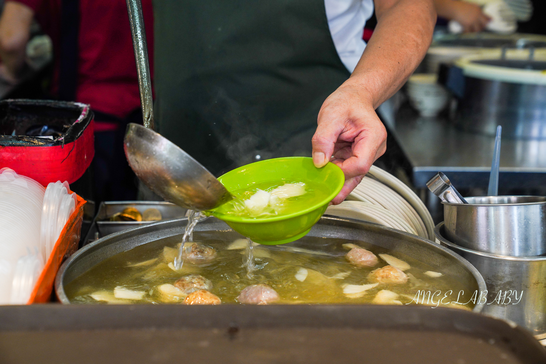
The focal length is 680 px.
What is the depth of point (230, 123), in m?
1.089
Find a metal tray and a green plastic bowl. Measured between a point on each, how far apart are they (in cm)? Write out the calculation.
Metal tray: at (139, 206), depth ≈ 92.8 cm
Green plastic bowl: at (287, 221), depth ≈ 65.6 cm
Gap across the image ≈ 19.6 cm
Depth gap = 92.8 - 65.6 = 27.2 cm
Distance = sqrt(gap across the image^2 + depth gap^2) = sqrt(19.6^2 + 27.2^2) = 33.5 cm
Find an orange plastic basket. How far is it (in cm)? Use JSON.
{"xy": [58, 255], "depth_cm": 64.3}
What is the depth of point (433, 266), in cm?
73.5
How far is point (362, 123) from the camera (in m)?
0.747
